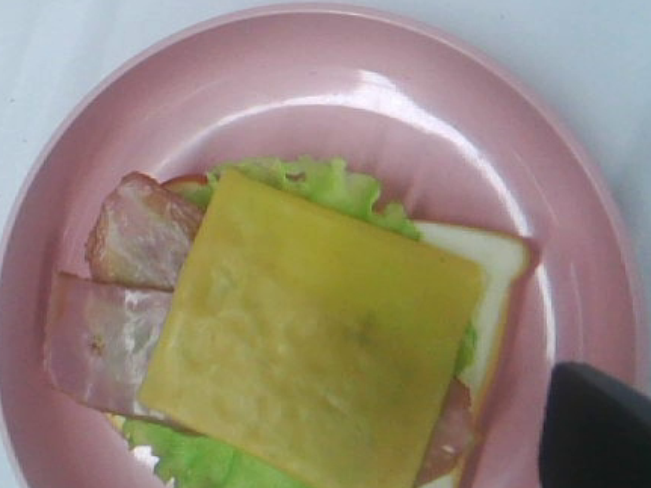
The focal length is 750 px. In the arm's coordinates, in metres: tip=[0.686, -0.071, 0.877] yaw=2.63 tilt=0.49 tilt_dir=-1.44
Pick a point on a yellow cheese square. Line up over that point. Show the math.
Yellow cheese square: pixel (316, 322)
Going straight down, the gripper lands at: (343, 350)
Offset right in the picture ≈ -0.008 m
Offset up in the picture ≈ 0.007 m
Picture right, in the arm's axes = (cos(yaw), sin(yaw)) = (cos(2.63), sin(2.63)) = (-0.872, 0.490)
Picture up, in the arm's axes = (-sin(yaw), cos(yaw)) = (-0.490, -0.872)
Move = offset right * picture right + offset up * picture up = -0.008 * (-0.872, 0.490) + 0.007 * (-0.490, -0.872) = (0.004, -0.010) m
New position = tip + move = (0.686, -0.071) + (0.004, -0.010) = (0.690, -0.081) m
Length of the move = sqrt(0.004^2 + (-0.010)^2) = 0.011 m
Lined up to begin with (within 0.02 m)? 0.011 < 0.02, so yes
